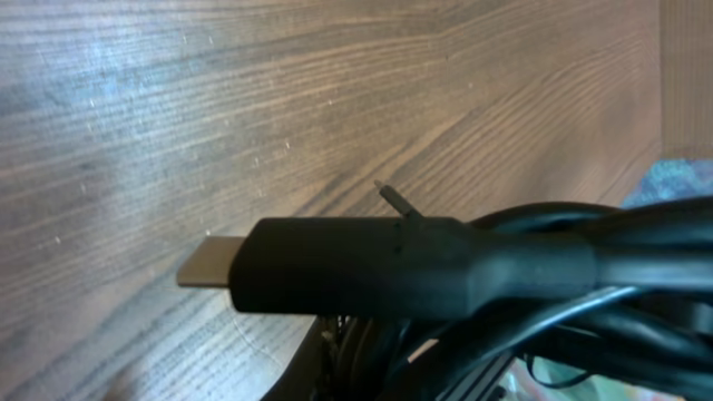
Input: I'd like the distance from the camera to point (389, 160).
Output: That's 10.8 inches.
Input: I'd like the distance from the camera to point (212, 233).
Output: That's 7.7 inches.
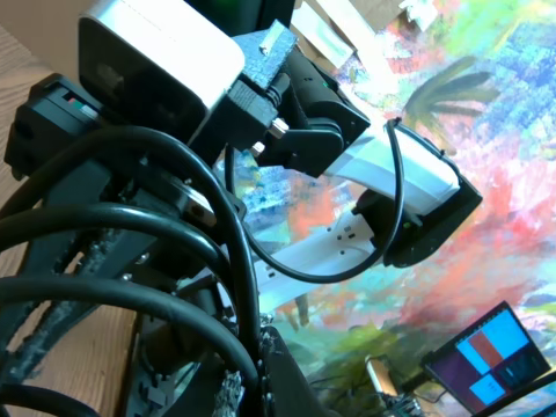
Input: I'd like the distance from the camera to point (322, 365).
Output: That's 59.4 inches.
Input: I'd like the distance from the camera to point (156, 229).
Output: That's 3.4 inches.
